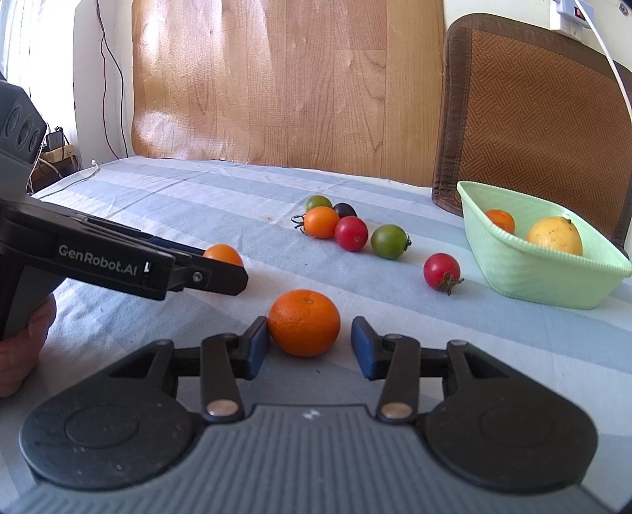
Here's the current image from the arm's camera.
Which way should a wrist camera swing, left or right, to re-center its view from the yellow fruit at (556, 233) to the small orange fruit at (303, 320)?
left
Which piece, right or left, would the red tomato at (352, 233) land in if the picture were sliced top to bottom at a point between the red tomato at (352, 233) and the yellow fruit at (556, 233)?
left
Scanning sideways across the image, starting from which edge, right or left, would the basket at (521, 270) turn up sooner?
right
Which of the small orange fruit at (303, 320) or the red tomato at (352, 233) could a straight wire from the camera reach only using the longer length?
the red tomato
